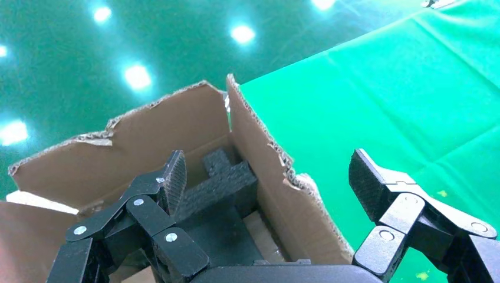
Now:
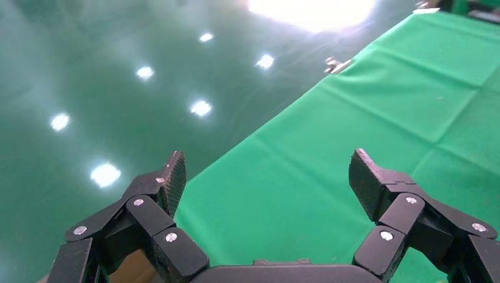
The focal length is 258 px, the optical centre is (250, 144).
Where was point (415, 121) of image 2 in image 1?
out of view
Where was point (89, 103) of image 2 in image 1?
out of view
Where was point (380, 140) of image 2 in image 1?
[464, 91]
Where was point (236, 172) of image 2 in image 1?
[304, 83]
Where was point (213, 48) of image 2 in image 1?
out of view
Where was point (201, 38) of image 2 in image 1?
out of view
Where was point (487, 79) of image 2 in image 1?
out of view
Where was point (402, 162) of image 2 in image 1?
[482, 119]
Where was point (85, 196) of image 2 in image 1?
[154, 67]
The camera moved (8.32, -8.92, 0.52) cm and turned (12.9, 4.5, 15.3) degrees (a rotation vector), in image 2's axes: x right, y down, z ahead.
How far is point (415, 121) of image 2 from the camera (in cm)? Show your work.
In image 1: out of view, so can't triangulate
Estimated depth ≈ 63.4 cm
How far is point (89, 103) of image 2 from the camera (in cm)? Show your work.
In image 1: out of view, so can't triangulate
Estimated depth ≈ 72.5 cm
